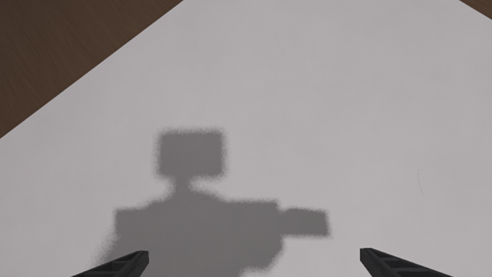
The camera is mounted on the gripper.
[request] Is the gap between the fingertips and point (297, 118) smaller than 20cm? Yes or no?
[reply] yes
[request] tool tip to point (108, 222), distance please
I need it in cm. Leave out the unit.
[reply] 15.4
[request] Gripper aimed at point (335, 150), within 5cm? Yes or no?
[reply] no
